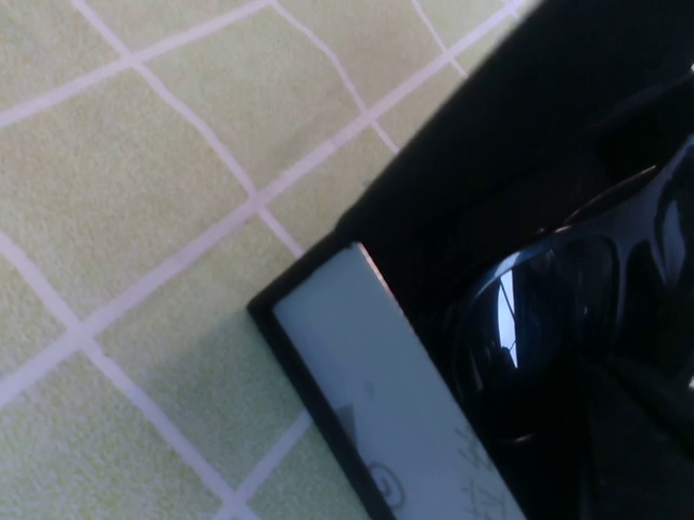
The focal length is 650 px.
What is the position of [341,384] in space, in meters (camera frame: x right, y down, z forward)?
(0.000, 0.021, 0.116)

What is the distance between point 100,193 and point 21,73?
0.03 m

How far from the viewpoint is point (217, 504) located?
0.11 m

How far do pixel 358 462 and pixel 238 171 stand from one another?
6.5 cm

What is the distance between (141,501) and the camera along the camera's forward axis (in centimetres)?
10.6

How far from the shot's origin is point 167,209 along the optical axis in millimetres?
128

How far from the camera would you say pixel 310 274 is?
0.364 feet

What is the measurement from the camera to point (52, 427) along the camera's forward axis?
0.10 metres

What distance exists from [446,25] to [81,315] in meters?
0.15

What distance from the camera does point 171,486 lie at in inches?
4.29

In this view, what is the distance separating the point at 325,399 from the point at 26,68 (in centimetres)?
8.4

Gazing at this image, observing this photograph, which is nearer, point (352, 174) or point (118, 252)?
point (118, 252)

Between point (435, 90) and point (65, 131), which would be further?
point (435, 90)

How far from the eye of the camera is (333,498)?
0.12m

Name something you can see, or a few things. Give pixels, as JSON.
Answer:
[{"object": "glasses", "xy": [542, 314]}]

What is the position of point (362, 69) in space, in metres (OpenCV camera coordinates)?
(0.005, -0.053, 0.175)

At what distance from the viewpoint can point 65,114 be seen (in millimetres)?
125

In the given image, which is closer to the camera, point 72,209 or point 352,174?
point 72,209
